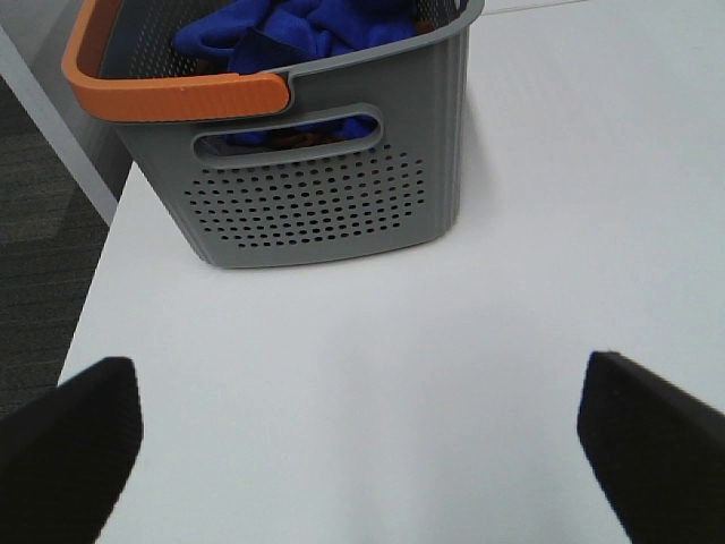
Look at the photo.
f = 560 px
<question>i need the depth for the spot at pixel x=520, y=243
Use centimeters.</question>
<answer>It's roughly 45.2 cm from the lens.</answer>
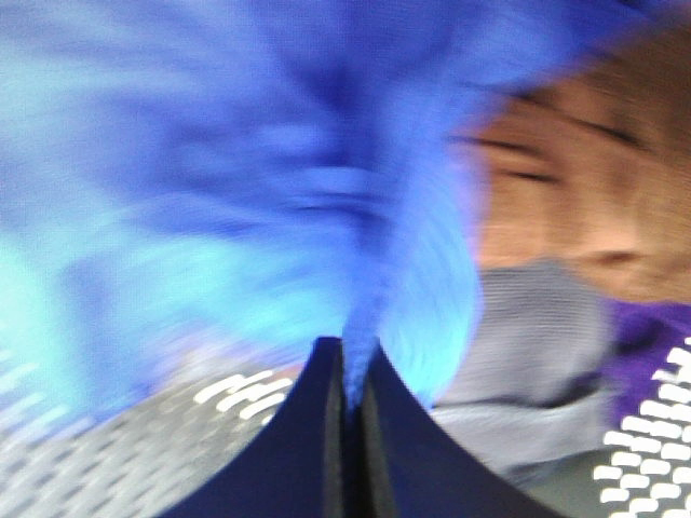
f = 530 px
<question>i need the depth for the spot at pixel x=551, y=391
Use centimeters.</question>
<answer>It's roughly 19.6 cm from the lens.</answer>
